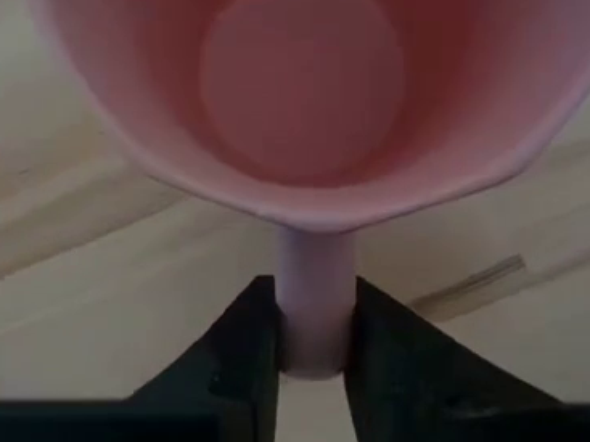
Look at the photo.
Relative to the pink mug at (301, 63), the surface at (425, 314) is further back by 4.4cm.
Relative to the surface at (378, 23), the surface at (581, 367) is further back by 4.2cm.
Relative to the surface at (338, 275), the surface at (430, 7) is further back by 2.5cm.
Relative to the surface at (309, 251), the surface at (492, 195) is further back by 8.2cm.
